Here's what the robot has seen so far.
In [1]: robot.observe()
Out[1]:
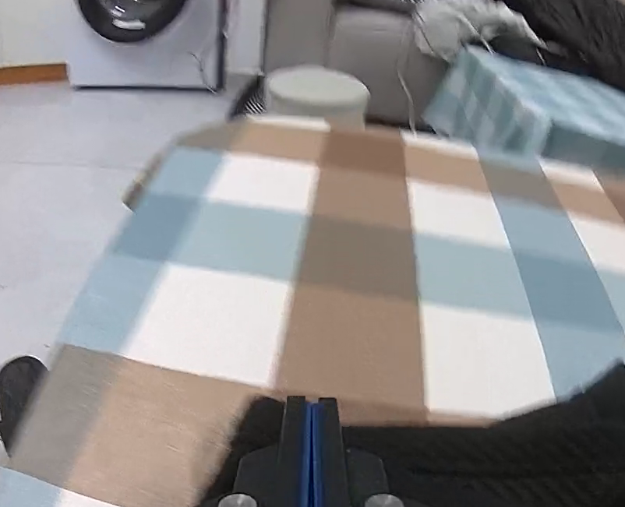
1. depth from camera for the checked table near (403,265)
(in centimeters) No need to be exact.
Close to 28 centimetres.
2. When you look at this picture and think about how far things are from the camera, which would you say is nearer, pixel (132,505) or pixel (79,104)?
Pixel (132,505) sits closer.
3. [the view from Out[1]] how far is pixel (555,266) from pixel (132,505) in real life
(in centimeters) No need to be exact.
About 29 centimetres.
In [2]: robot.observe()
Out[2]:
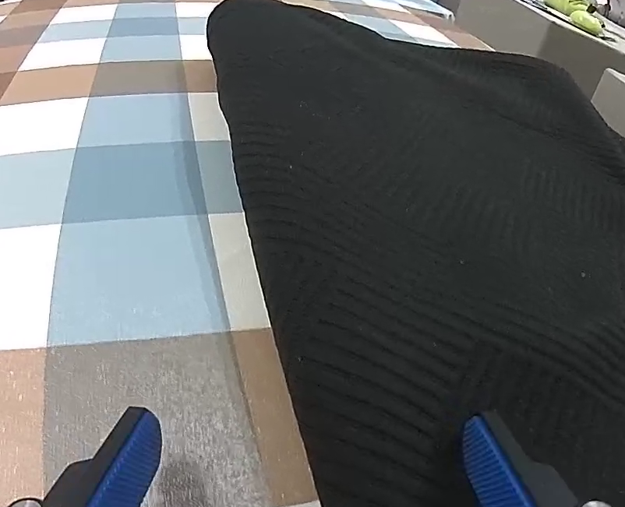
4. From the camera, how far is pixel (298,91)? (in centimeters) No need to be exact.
I'd say 24 centimetres.
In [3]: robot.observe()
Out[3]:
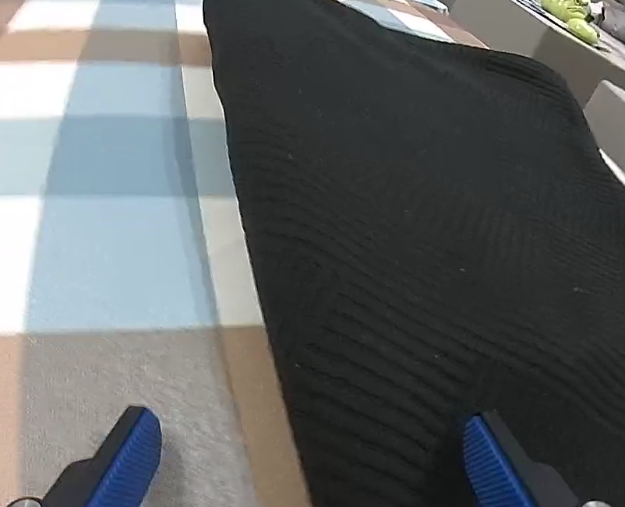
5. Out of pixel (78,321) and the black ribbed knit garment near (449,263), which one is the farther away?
The black ribbed knit garment near (449,263), it's more distant.
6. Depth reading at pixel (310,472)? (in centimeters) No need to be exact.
Close to 12 centimetres.
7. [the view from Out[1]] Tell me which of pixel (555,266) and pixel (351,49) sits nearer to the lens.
pixel (555,266)
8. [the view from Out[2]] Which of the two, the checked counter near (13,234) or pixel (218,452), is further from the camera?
I think the checked counter near (13,234).
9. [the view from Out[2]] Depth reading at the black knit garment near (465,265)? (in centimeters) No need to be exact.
Roughly 17 centimetres.
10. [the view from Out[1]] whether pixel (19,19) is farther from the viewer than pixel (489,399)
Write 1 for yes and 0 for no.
1
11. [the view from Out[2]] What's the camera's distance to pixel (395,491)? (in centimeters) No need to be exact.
Its depth is about 12 centimetres.
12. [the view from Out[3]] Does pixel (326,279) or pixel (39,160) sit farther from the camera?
The farther one is pixel (39,160).
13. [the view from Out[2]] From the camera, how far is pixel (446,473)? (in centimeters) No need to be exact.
About 12 centimetres from the camera.
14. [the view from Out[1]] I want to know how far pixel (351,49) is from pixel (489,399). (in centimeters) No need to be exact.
Somewhere around 150 centimetres.
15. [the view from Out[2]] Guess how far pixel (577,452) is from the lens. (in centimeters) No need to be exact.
13 centimetres from the camera.
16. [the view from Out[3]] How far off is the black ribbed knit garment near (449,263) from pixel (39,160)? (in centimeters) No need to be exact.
Somewhere around 19 centimetres.
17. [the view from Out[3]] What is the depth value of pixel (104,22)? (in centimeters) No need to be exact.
32 centimetres from the camera.
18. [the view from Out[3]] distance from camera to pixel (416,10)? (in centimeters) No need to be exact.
It's roughly 63 centimetres from the lens.
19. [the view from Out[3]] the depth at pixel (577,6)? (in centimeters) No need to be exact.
About 95 centimetres from the camera.
